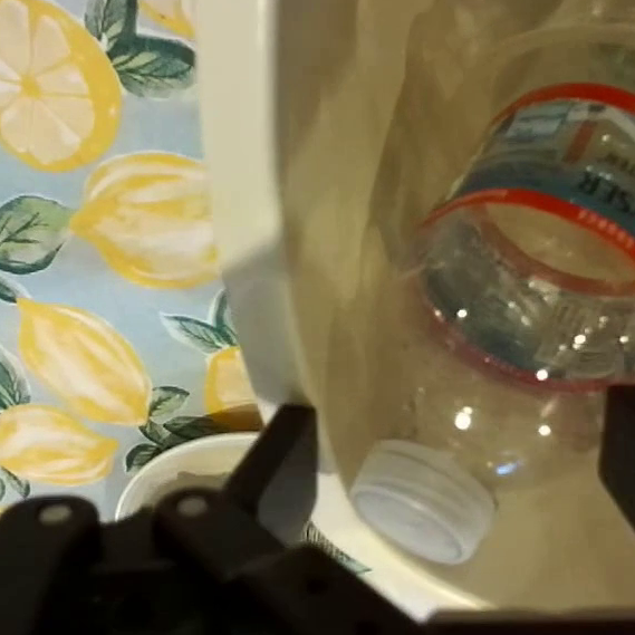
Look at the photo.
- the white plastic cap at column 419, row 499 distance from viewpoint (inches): 6.6
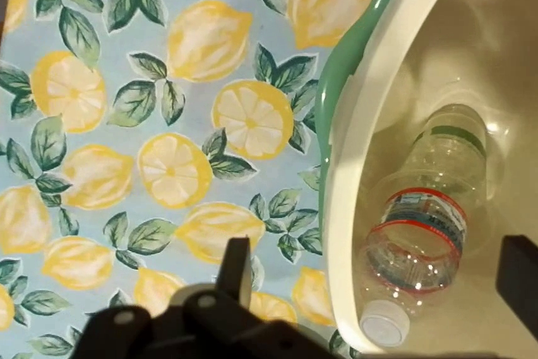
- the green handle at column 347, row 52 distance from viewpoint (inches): 13.6
